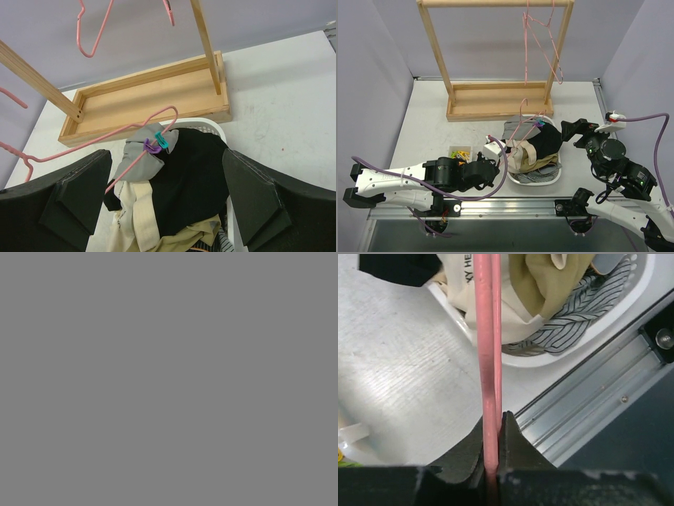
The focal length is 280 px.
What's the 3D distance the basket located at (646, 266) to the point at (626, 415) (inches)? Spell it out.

eight inches

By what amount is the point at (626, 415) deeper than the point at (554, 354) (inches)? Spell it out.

four inches

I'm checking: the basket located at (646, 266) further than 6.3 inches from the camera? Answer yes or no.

yes

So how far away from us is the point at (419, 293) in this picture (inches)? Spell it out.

fourteen inches

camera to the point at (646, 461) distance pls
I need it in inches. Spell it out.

fifteen inches

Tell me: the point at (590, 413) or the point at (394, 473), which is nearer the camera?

the point at (394, 473)

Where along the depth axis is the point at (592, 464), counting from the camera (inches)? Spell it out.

fifteen inches

